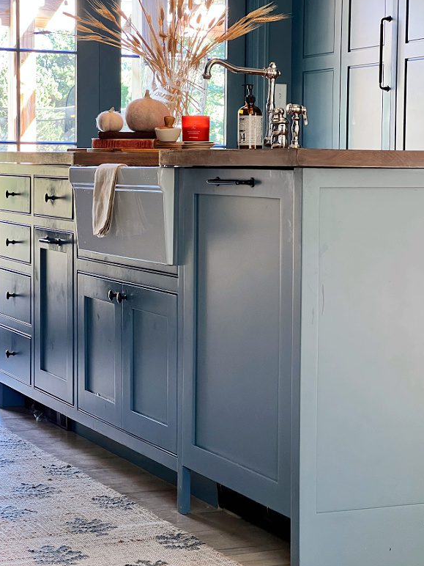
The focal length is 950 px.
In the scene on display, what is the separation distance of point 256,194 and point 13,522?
3.24 ft

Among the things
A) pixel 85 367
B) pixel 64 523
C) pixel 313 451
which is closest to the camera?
pixel 313 451

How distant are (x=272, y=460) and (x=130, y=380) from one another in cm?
68

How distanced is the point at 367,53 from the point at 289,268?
2524 mm

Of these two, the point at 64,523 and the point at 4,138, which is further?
the point at 4,138

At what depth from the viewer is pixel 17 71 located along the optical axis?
463 cm

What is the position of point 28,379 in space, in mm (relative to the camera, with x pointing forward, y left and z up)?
(3320, 640, -335)

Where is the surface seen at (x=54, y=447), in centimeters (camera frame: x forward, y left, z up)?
(298, 49, -51)

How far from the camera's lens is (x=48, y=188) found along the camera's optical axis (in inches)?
122

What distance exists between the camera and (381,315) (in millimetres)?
1969

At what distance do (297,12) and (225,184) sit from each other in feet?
9.70

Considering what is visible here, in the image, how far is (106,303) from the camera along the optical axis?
2.74 metres

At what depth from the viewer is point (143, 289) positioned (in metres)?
2.51

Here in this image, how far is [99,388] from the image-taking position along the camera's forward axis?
9.14 ft

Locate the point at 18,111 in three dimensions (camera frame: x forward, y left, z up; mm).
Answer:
(4661, 950, 840)

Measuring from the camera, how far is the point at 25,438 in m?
3.08

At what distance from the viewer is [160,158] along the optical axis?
2274 mm

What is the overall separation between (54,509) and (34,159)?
4.16 ft

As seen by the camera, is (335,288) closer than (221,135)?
Yes

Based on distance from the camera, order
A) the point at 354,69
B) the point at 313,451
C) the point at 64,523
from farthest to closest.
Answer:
the point at 354,69 > the point at 64,523 > the point at 313,451

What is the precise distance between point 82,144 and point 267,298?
2916 millimetres

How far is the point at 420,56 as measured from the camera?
381 centimetres

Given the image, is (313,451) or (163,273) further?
(163,273)
